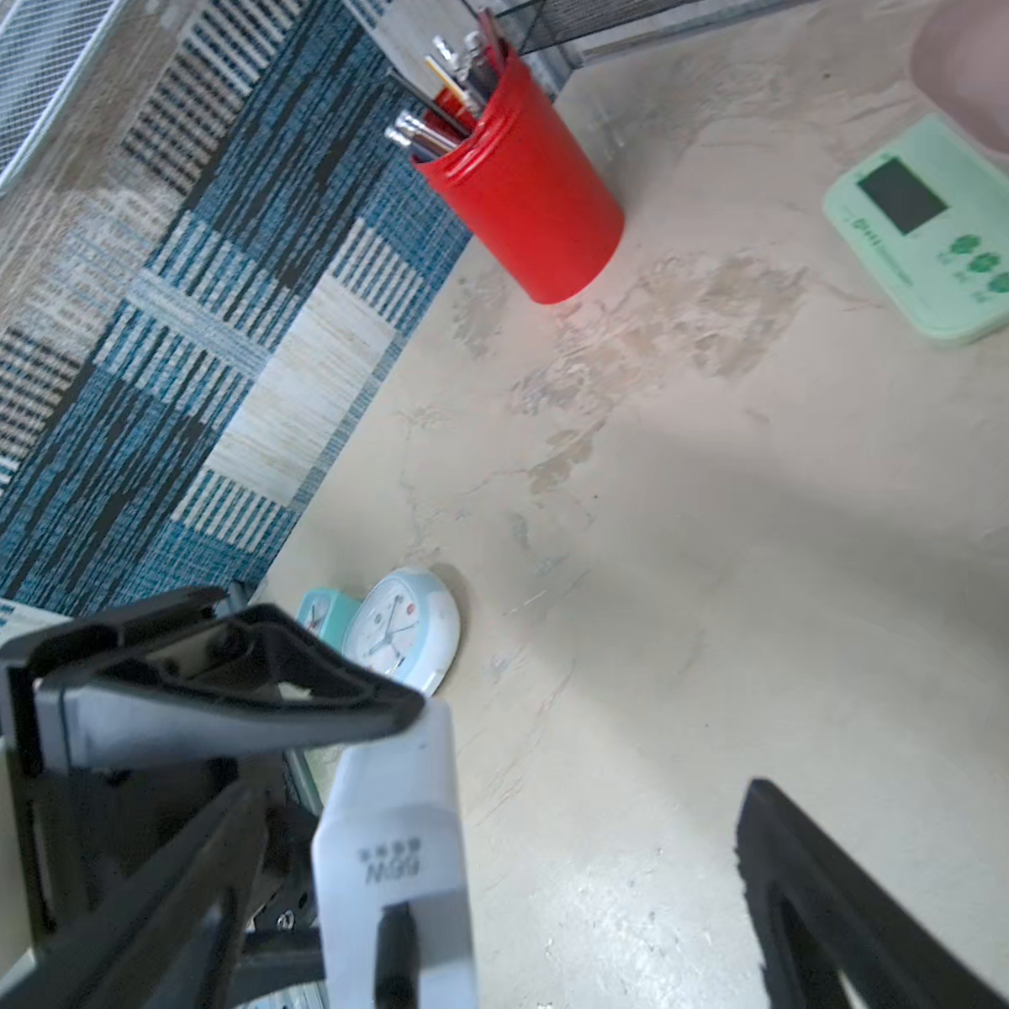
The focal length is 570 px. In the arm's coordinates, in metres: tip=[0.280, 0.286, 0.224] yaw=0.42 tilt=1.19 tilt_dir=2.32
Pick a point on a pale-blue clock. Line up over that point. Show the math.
Pale-blue clock: at (402, 629)
Where the gripper would land: (831, 887)
Error right in the picture ~ -0.240 m
Error up in the picture ~ 0.154 m
Picture right, in the arm's axes = (cos(yaw), sin(yaw)) = (cos(0.42), sin(0.42)) = (0.913, 0.408)
Picture up, in the arm's axes = (-sin(yaw), cos(yaw)) = (-0.408, 0.913)
Move = error right * picture right + error up * picture up = -0.240 * (0.913, 0.408) + 0.154 * (-0.408, 0.913) = (-0.282, 0.043) m
Target = tip + move = (0.280, 0.286) + (-0.282, 0.043) = (-0.002, 0.329) m
Length of the move = sqrt((-0.282)**2 + 0.043**2) = 0.285 m
Lined up before moving (within 0.02 m)? 0.285 >= 0.02, so no
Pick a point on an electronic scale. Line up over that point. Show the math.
Electronic scale: at (969, 236)
Where the gripper would land: (831, 887)
Error right in the picture ~ 0.144 m
Error up in the picture ~ 0.244 m
Picture right, in the arm's axes = (cos(yaw), sin(yaw)) = (cos(0.42), sin(0.42)) = (0.913, 0.408)
Picture up, in the arm's axes = (-sin(yaw), cos(yaw)) = (-0.408, 0.913)
Move = error right * picture right + error up * picture up = 0.144 * (0.913, 0.408) + 0.244 * (-0.408, 0.913) = (0.032, 0.282) m
Target = tip + move = (0.280, 0.286) + (0.032, 0.282) = (0.312, 0.568) m
Length of the move = sqrt(0.032**2 + 0.282**2) = 0.284 m
Lined up before moving (within 0.02 m)? 0.284 >= 0.02, so no
